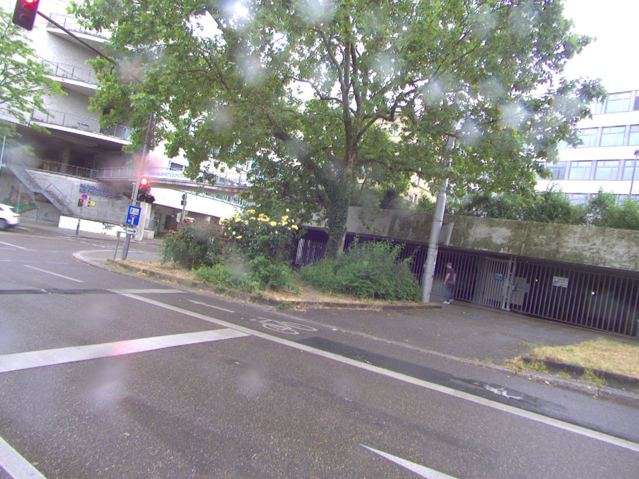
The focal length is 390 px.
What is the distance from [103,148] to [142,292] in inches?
1579

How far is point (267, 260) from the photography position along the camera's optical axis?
1127 centimetres

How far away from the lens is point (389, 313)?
451 inches

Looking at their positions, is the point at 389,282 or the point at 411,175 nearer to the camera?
the point at 389,282

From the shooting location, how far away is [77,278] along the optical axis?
33.8 ft

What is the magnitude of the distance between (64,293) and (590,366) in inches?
380

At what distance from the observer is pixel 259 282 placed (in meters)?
11.0

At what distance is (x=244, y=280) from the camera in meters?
10.6

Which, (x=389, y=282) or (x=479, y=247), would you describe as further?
(x=479, y=247)

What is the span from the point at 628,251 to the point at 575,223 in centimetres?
236

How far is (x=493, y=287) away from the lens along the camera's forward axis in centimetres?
1881

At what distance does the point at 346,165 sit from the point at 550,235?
922 cm

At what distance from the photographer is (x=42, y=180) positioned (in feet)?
126

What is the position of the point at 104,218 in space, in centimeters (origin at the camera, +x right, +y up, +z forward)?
(-2082, 192, 3916)

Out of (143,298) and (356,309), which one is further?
(356,309)

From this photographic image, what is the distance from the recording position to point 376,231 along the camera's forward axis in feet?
59.4

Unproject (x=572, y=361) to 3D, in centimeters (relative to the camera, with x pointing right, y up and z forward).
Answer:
(426, -197, 643)

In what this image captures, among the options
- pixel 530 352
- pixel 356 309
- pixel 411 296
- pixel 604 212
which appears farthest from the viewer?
pixel 604 212

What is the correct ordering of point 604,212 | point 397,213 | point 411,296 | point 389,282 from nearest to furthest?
point 389,282, point 411,296, point 604,212, point 397,213

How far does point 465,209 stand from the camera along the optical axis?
19890mm

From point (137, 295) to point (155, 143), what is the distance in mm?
10679

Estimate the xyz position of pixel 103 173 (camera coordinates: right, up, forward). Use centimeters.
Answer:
(-2034, 601, 3820)

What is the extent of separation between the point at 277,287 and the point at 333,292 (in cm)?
197
